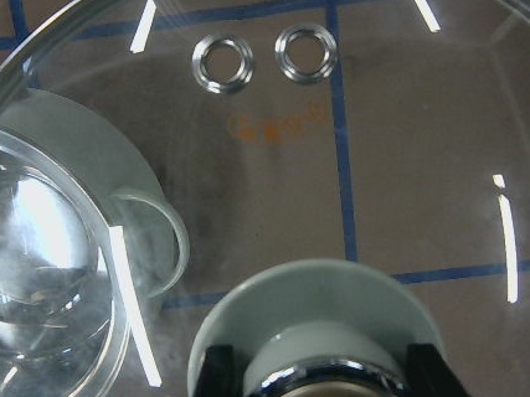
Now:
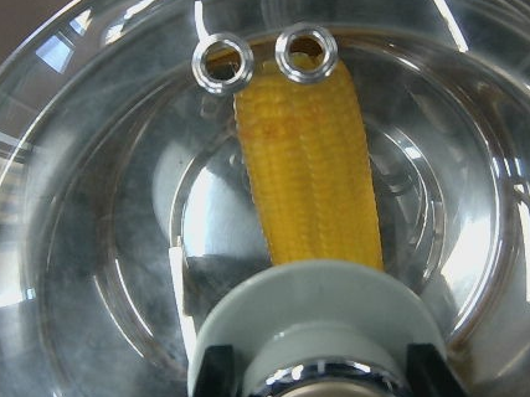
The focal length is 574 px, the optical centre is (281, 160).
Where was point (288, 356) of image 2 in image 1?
moved
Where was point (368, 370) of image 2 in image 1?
moved
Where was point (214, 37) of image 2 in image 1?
moved
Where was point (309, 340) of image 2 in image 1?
moved
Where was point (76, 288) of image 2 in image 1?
out of view
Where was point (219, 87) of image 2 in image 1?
moved
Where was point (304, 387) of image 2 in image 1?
moved
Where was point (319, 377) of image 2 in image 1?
moved
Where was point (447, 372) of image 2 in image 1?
on the gripper
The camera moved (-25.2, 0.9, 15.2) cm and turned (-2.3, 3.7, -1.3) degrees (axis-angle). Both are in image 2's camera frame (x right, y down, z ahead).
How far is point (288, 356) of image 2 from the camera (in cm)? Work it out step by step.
Match in image 1: it moved, so can't triangulate
Depth by eye ≈ 13.3 cm
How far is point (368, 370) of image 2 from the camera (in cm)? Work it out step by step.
Match in image 1: it moved, so can't triangulate
Depth by eye ≈ 13.1 cm
